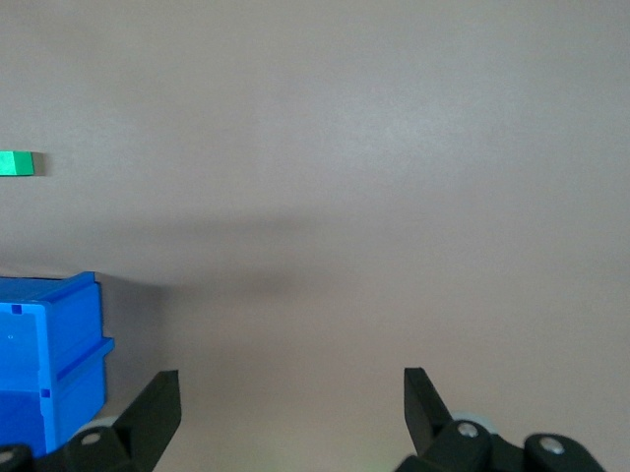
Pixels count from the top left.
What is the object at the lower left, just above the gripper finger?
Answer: A blue plastic bin
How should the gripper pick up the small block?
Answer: Close the fingers on two opposite sides
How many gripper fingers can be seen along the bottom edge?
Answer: Two
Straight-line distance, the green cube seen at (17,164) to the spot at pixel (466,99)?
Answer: About 66.9 centimetres
